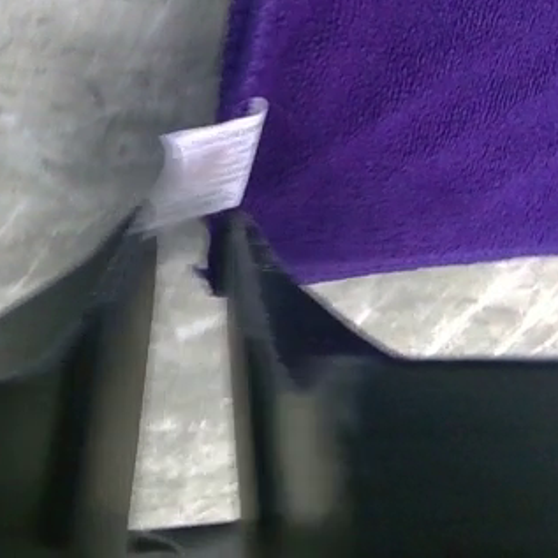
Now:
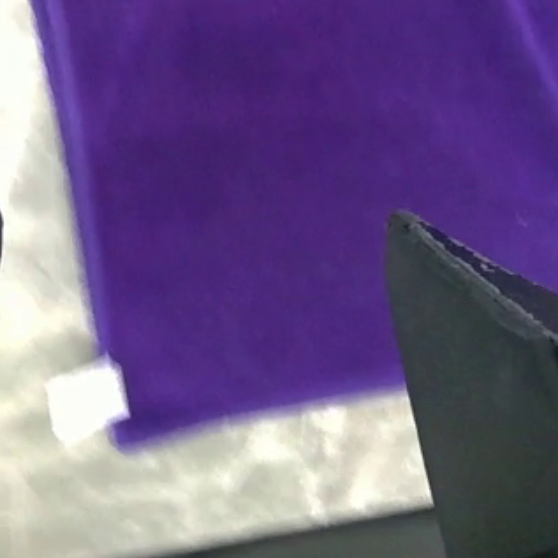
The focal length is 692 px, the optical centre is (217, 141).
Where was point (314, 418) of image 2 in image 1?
hidden
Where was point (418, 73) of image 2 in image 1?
out of view
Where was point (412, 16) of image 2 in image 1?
out of view
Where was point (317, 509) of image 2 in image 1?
hidden
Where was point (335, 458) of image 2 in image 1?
hidden
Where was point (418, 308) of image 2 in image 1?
on the gripper
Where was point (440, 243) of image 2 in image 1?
on the gripper
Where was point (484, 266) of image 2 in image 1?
on the gripper
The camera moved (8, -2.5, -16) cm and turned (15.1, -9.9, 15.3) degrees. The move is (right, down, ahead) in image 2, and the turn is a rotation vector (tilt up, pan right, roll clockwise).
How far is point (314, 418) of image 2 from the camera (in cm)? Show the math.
Same point in image 1: hidden, so can't triangulate
Depth ≈ 34.9 cm
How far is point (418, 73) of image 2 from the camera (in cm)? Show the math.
Same point in image 1: out of view, so can't triangulate
Depth ≈ 31.4 cm
